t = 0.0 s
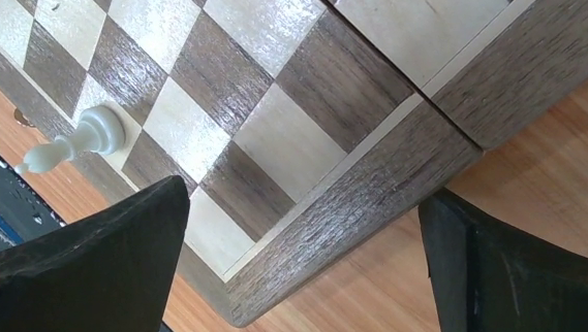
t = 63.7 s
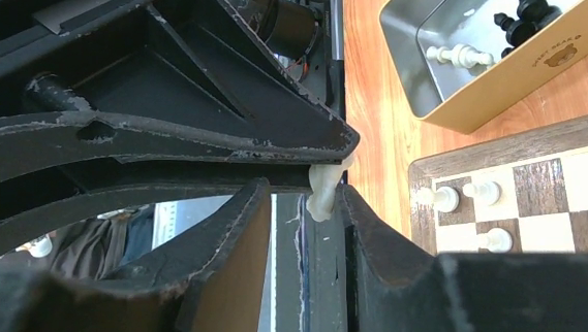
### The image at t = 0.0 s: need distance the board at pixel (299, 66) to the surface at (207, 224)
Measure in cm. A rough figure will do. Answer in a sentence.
The board at pixel (299, 66) and the surface at (207, 224) are 8 cm apart.

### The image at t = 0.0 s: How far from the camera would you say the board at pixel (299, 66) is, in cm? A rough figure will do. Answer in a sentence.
The z-distance from the camera to the board at pixel (299, 66) is 12 cm.

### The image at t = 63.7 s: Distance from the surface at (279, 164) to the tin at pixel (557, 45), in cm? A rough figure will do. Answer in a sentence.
A straight line from the tin at pixel (557, 45) to the surface at (279, 164) would be 19 cm long.

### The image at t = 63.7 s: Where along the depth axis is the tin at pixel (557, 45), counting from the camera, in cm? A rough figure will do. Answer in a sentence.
In camera coordinates, the tin at pixel (557, 45) has a depth of 25 cm.

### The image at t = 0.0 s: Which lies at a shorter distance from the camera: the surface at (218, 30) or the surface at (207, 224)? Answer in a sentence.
Of the surface at (218, 30) and the surface at (207, 224), nearest the camera position is the surface at (218, 30).

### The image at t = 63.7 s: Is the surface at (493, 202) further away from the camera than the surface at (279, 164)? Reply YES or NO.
YES

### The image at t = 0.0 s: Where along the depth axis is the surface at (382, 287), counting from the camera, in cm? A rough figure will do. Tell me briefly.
The surface at (382, 287) is at a depth of 18 cm.

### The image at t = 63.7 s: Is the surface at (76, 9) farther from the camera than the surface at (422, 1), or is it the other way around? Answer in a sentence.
Looking at the surface at (76, 9) and the surface at (422, 1), the one further back is the surface at (422, 1).

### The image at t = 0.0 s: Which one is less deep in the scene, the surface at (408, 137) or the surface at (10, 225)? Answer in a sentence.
Of the surface at (408, 137) and the surface at (10, 225), nearest the camera position is the surface at (408, 137).

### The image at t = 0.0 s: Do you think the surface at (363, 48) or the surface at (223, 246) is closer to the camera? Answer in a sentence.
Checking the surface at (363, 48) against the surface at (223, 246), the one with less depth is the surface at (363, 48).

